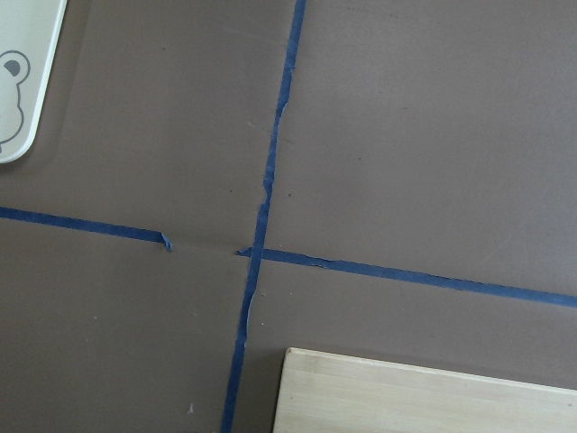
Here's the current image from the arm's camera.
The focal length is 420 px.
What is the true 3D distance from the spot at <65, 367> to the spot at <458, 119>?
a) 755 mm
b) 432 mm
b
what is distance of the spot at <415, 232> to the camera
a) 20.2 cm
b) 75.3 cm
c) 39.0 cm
c
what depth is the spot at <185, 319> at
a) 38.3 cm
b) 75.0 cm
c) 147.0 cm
a
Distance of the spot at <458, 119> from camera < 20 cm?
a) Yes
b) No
b
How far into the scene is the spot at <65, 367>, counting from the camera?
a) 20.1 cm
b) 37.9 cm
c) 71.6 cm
b
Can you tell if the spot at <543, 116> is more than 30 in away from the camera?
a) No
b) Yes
a
